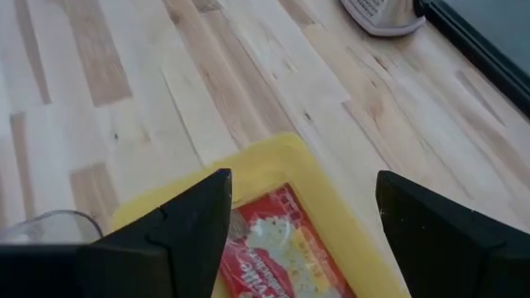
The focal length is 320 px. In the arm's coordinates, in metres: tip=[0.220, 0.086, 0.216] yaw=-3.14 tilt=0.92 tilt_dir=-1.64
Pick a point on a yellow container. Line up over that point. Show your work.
Yellow container: at (277, 162)
Going straight down, the gripper lands at: (265, 272)
Error right in the picture ≈ 0.011 m
Error up in the picture ≈ 0.116 m
Picture right, in the arm's axes = (cos(yaw), sin(yaw)) = (cos(-3.14), sin(-3.14)) = (-1.000, -0.002)
Picture up, in the arm's axes = (-sin(yaw), cos(yaw)) = (0.002, -1.000)
Move = error right * picture right + error up * picture up = 0.011 * (-1.000, -0.002) + 0.116 * (0.002, -1.000) = (-0.011, -0.116) m
Target = tip + move = (0.220, 0.086) + (-0.011, -0.116) = (0.209, -0.030) m
Distance to move = sqrt((-0.011)^2 + (-0.116)^2) = 0.117 m
Already lined up (within 0.02 m)? 0.117 >= 0.02, so no
